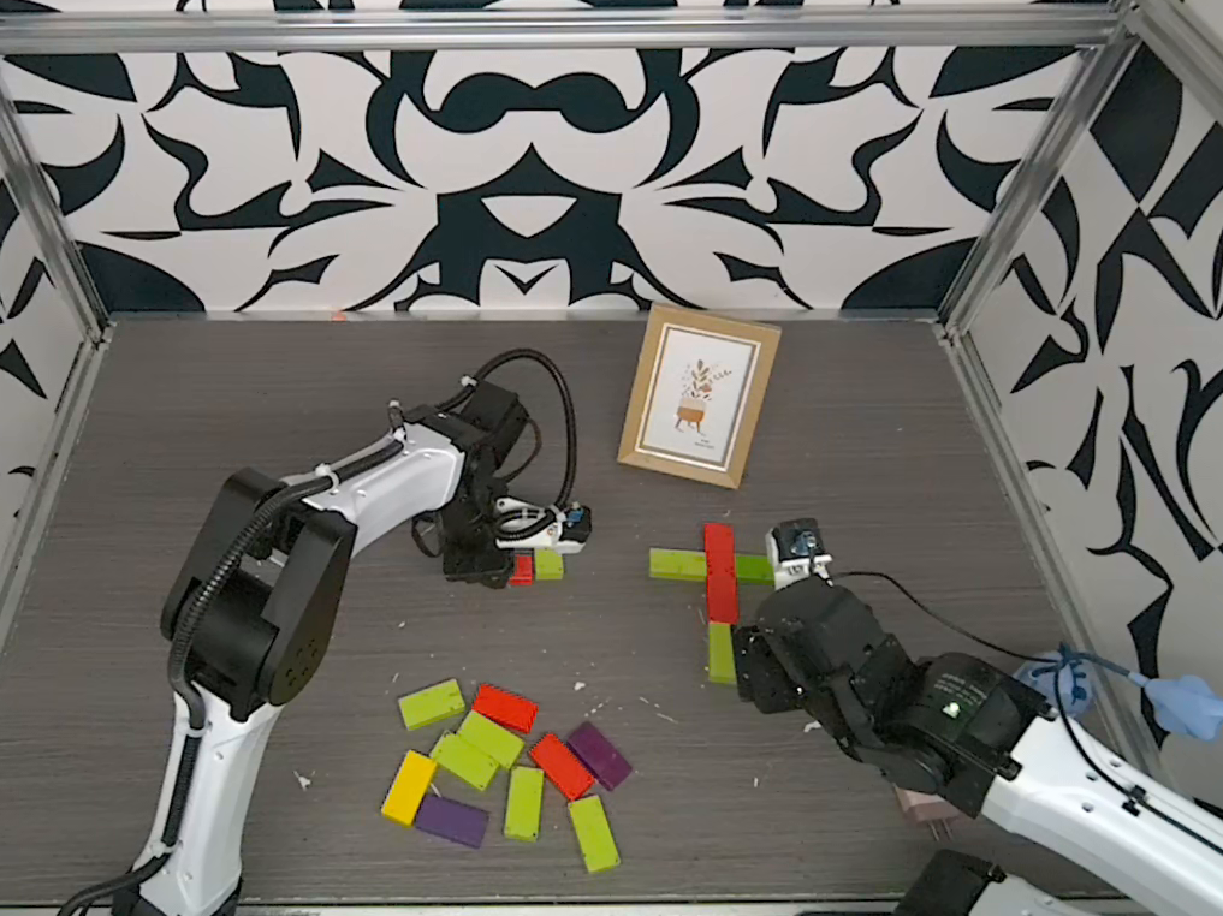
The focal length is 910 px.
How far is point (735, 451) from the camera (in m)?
1.03
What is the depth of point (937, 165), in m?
1.10
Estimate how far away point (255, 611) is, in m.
0.57
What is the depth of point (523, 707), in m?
0.89
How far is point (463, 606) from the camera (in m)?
0.96
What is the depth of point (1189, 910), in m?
0.47
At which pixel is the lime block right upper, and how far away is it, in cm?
(666, 564), 98.5 cm
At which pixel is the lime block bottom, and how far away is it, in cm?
(588, 815), 82.5 cm
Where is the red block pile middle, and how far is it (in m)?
(504, 707), 0.886 m
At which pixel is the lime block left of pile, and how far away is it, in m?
(435, 703), 0.891 m
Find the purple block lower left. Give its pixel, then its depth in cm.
(449, 820), 83.0 cm
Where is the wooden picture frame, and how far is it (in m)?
(698, 393), 1.035 m
